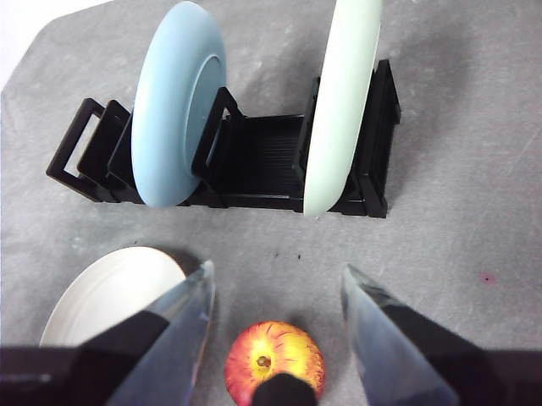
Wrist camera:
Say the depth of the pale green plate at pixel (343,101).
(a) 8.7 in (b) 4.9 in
a
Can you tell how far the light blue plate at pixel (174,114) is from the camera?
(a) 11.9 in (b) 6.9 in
a
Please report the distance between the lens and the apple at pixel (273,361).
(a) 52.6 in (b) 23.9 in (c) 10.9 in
c
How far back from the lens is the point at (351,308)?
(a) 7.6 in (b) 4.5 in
b
